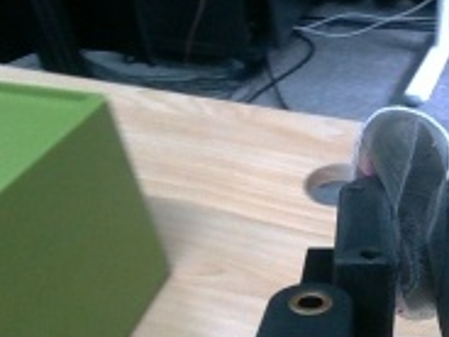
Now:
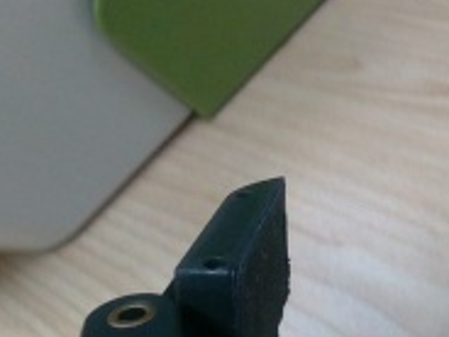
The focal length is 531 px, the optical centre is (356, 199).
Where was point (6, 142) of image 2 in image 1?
out of view
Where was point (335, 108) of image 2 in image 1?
out of view
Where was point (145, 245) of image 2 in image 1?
out of view
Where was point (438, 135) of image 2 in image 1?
out of view
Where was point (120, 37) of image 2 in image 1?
out of view
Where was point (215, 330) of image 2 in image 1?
on the gripper
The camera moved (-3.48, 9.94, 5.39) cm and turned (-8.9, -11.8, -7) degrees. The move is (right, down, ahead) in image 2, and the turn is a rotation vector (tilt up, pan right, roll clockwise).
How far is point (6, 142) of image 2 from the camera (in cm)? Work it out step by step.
Match in image 1: out of view, so can't triangulate
Estimated depth ≈ 16.3 cm
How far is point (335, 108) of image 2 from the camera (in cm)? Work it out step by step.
Match in image 1: out of view, so can't triangulate
Estimated depth ≈ 23.8 cm
